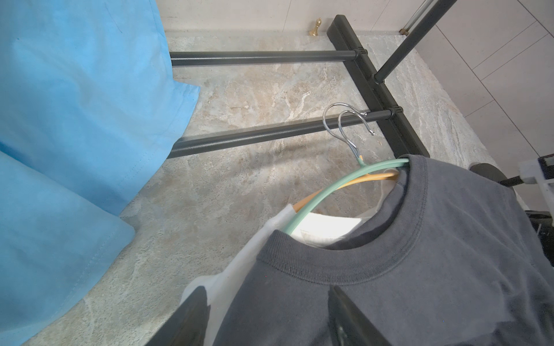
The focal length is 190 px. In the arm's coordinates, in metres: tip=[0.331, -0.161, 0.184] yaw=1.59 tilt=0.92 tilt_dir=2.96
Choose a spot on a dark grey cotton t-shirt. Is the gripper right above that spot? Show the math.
Dark grey cotton t-shirt: at (443, 269)
Spot straight below the gripper: (254, 287)
Offset right in the picture ~ 0.175 m
Offset up in the picture ~ 0.011 m
Picture right, in the arm's axes = (cos(yaw), sin(yaw)) = (cos(1.59), sin(1.59)) = (-0.019, 1.000)
Picture up, in the arm's axes = (-sin(yaw), cos(yaw)) = (-1.000, -0.019)
Move = offset right * picture right + offset up * picture up = 0.175 * (-0.019, 1.000) + 0.011 * (-1.000, -0.019) = (-0.014, 0.175) m
Goal = tip + move = (0.331, -0.161) + (-0.014, 0.175) = (0.317, 0.014) m
Length of the move = sqrt((-0.014)**2 + 0.175**2) = 0.176 m
Lined up (within 0.02 m)? 0.176 >= 0.02, so no
